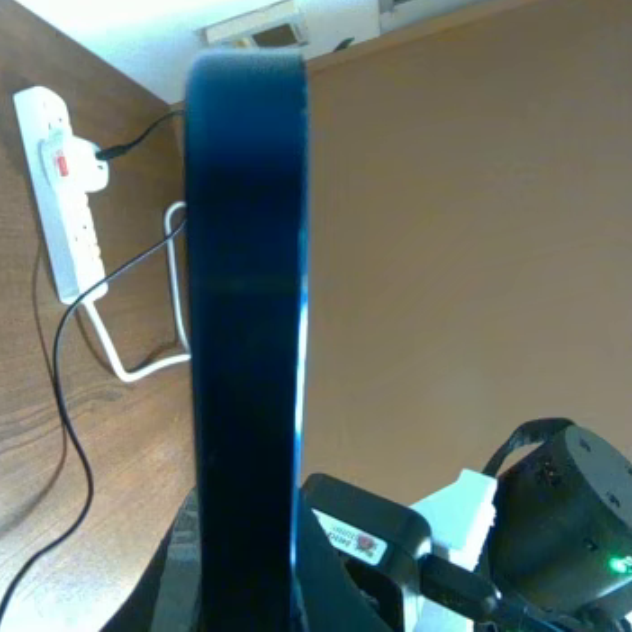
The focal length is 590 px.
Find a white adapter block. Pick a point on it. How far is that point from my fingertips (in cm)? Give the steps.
Where the fingertips would meet: at (245, 516), depth ≈ 9.5 cm
White adapter block: at (67, 173), depth ≈ 52.8 cm
Ahead = object depth − fingertip depth = 52.8 − 9.5 = 43.3 cm
Right of the fingertips ≈ -16.5 cm
Down from the fingertips ≈ -15.6 cm
Total distance = √(ahead² + right² + down²) = √(43.3² + (-16.5)² + (-15.6)²) = 48.9 cm
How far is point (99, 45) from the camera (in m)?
0.730
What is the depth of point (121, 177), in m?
0.748
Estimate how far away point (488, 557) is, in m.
0.238
